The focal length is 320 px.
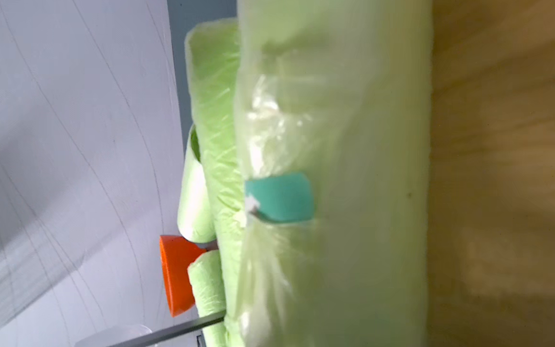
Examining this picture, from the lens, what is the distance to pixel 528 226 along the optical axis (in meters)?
0.071

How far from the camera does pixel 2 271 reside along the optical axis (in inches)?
21.39

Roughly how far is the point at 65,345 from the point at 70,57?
0.466m

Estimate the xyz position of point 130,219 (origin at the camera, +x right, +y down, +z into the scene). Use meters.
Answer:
(-0.265, 0.081, 0.606)

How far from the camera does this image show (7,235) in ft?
1.773

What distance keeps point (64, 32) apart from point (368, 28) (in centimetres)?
60.2

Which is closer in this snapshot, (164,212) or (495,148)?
(495,148)

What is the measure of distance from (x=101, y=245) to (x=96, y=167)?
0.131 meters

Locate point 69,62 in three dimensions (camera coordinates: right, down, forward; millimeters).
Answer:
(-319, -156, 541)

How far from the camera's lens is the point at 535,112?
0.224 feet

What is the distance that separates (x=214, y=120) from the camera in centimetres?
12.2

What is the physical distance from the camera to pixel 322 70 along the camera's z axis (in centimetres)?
6.5

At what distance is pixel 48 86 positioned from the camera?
53.6cm

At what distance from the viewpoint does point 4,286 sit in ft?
1.793

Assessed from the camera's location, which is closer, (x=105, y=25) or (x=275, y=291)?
(x=275, y=291)

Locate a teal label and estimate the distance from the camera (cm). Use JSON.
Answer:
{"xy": [279, 197], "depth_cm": 6.7}

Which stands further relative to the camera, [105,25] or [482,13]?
[105,25]
